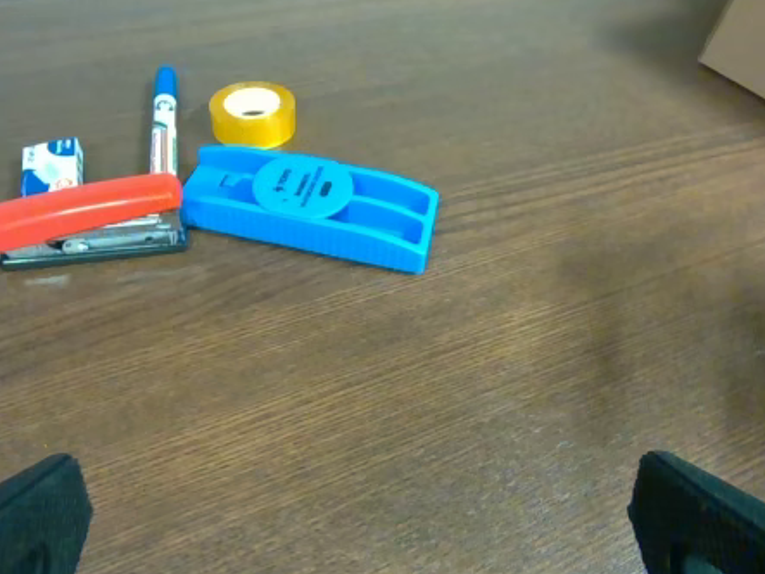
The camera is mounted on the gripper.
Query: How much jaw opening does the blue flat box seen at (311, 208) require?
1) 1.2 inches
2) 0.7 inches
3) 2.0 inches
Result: 3
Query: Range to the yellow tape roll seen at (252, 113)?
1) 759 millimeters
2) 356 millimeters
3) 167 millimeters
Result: 2
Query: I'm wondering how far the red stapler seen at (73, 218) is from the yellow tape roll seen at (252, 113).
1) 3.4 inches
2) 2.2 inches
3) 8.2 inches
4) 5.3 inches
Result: 4
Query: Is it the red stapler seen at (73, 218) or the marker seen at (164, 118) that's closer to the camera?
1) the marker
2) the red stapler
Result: 2
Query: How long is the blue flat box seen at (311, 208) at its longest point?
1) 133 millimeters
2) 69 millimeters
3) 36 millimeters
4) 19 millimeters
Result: 1
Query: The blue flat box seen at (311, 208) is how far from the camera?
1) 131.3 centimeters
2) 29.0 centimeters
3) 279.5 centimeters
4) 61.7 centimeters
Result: 2
